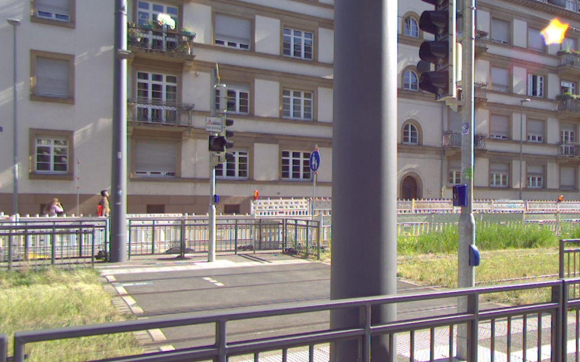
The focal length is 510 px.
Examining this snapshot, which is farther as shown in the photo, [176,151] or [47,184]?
[176,151]

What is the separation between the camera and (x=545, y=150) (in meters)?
35.4

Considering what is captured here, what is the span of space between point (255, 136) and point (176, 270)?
16.5 m

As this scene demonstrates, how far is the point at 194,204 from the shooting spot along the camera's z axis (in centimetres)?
2500

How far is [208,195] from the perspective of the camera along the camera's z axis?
82.9 feet

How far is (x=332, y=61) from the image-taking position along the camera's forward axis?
8.36ft

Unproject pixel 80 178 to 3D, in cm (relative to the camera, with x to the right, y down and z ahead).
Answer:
(-903, -10, 2303)

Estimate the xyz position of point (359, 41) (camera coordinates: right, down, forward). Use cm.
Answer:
(34, -66, 249)

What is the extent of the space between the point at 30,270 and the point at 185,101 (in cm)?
1598

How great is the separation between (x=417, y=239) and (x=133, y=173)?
14130mm

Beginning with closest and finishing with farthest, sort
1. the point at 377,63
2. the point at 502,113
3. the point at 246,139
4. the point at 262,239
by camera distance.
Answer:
the point at 377,63 → the point at 262,239 → the point at 246,139 → the point at 502,113

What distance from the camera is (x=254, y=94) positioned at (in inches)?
1037

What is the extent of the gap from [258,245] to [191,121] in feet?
39.0

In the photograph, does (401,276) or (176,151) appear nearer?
(401,276)

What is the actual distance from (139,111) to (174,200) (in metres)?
4.26

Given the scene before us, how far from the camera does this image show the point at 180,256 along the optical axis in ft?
41.4

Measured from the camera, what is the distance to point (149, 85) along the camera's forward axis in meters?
24.6

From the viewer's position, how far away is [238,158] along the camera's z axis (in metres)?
29.7

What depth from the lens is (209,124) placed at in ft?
41.0

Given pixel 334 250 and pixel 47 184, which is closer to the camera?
pixel 334 250

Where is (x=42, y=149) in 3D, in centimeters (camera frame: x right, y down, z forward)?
(-1242, -151, 2702)

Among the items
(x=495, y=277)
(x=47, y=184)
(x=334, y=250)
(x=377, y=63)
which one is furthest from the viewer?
(x=47, y=184)

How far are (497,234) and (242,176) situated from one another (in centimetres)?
1374
